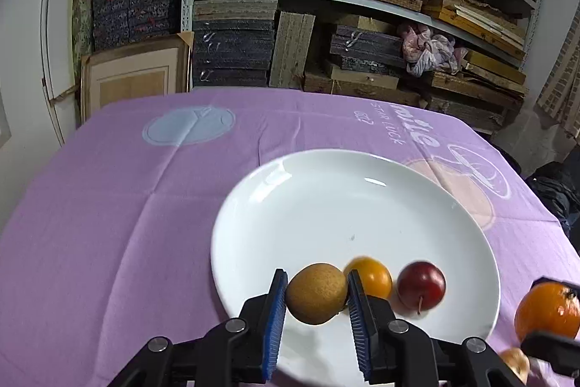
If the robot picked up the white oval plate at <312, 206>, which way would it have to carry it in the image to reach the orange-yellow fruit at <376, 278>, down or up?
=> down
If the brown fruit at <317, 292> were pushed to the white oval plate at <312, 206>, would it move closer to the viewer or farther from the viewer?
=> farther
In the image, going from the brown fruit at <317, 292> to the white oval plate at <312, 206>, is the direction up or down?
=> up
